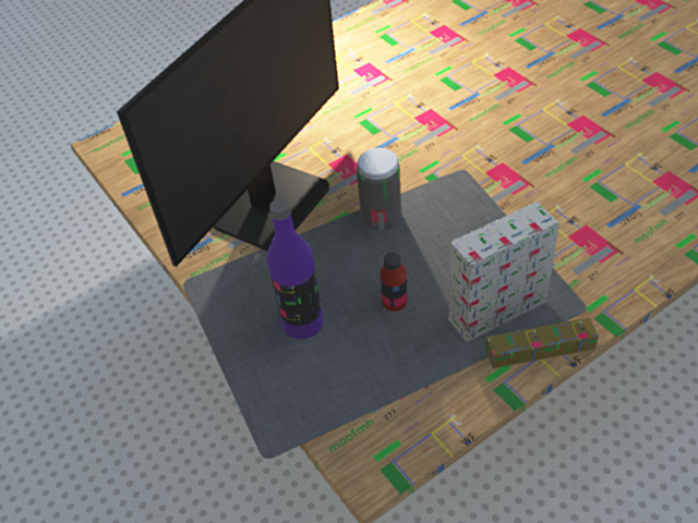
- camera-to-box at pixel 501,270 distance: 1.34 m
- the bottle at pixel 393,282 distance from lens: 1.43 m
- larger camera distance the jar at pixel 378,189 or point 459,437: The jar at pixel 378,189
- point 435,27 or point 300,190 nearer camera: Point 300,190
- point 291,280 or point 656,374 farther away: Point 656,374
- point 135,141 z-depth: 1.26 m
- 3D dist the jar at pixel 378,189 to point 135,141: 0.48 m
